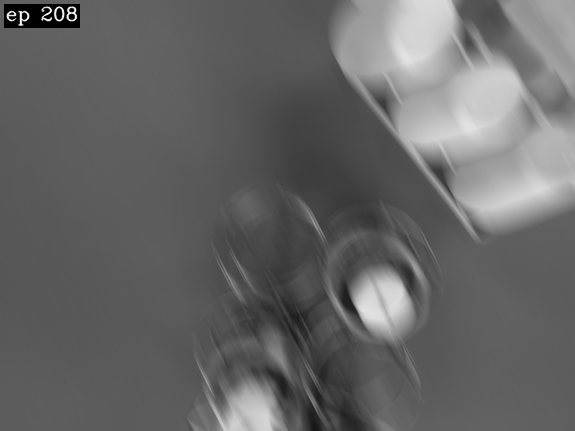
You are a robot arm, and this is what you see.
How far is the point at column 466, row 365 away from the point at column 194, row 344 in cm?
Around 29.2 centimetres.
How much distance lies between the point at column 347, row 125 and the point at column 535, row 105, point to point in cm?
Roughly 18.6 centimetres in a straight line.
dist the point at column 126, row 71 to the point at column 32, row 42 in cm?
11.3 centimetres
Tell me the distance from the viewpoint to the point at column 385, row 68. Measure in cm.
That's 32.7 centimetres.
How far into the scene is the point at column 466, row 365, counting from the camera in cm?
The point at column 466, row 365 sits about 44.2 centimetres away.
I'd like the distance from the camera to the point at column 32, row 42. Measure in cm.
Looks like 46.7 centimetres.
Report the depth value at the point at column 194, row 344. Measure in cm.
Somewhere near 45.6 centimetres.
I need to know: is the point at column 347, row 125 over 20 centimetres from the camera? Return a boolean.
true
